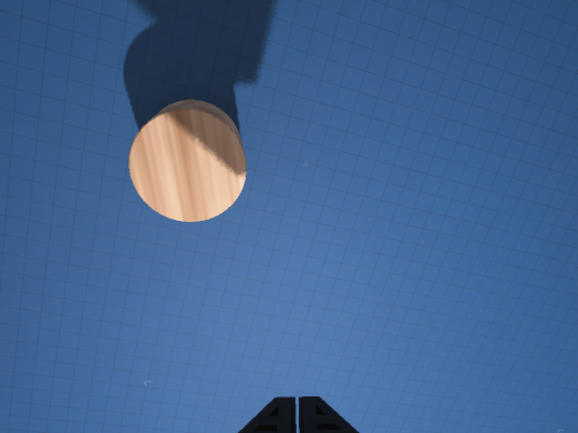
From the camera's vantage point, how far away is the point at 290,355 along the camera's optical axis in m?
0.246

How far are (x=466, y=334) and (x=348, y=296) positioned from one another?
79mm

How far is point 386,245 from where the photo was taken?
232 millimetres

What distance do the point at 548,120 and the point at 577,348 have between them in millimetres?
150

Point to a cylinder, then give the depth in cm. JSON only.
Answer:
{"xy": [189, 162], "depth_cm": 16.6}

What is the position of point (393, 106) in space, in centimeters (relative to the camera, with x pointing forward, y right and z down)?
(20.9, 4.8, -5.1)

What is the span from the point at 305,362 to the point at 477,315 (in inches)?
4.04

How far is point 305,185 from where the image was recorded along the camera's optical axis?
0.706 ft

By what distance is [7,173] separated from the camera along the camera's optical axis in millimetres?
195

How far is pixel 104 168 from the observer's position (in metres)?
0.200

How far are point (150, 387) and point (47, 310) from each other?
0.217ft

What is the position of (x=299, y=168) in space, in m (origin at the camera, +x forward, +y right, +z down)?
(0.212, 0.005, -0.022)

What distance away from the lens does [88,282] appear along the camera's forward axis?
0.216m

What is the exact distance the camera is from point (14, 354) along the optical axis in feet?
0.730

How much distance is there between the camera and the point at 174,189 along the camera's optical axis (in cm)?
16.8
